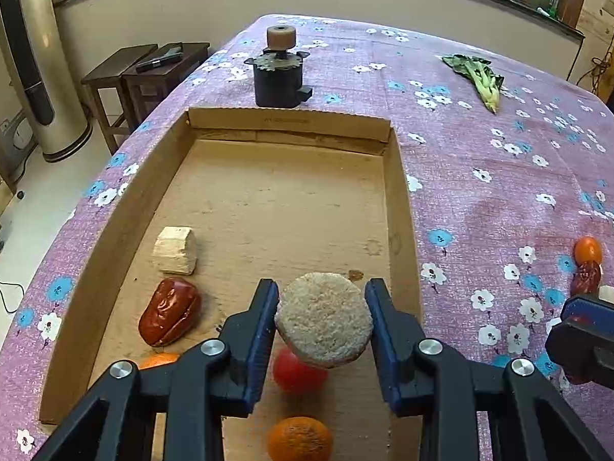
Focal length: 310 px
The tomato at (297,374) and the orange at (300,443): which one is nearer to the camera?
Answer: orange
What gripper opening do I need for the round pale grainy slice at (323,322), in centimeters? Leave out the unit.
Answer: 2.9
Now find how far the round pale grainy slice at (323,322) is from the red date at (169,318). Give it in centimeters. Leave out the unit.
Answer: 11.2
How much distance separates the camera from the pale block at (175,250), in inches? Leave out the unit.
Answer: 7.2
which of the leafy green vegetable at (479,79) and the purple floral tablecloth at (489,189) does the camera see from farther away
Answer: leafy green vegetable
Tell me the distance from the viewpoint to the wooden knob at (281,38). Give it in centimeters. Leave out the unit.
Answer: 30.5
